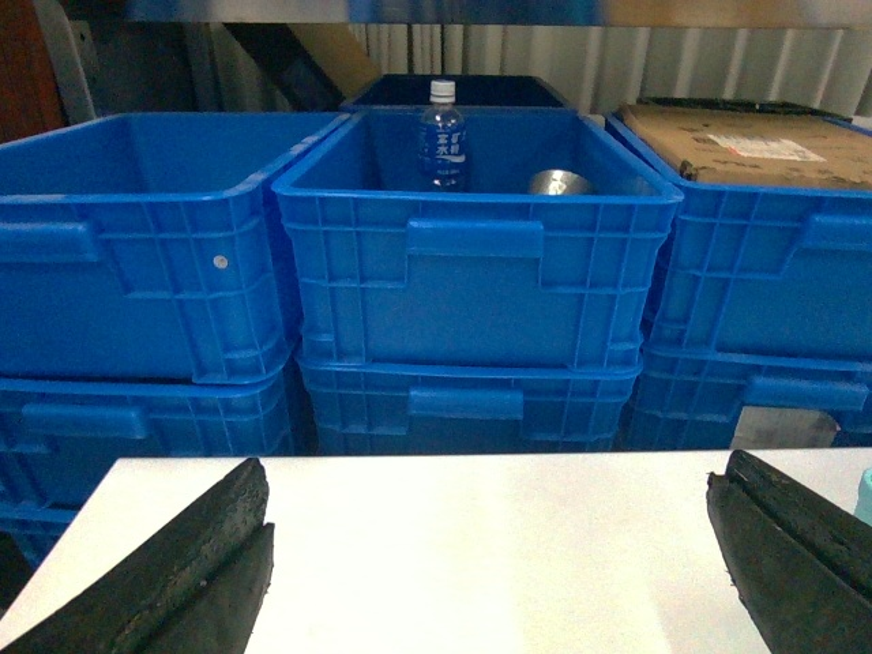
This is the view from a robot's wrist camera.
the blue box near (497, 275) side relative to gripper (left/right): right
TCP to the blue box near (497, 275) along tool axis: 33 cm
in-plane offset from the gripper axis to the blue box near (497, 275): 3 cm right, 11 cm down
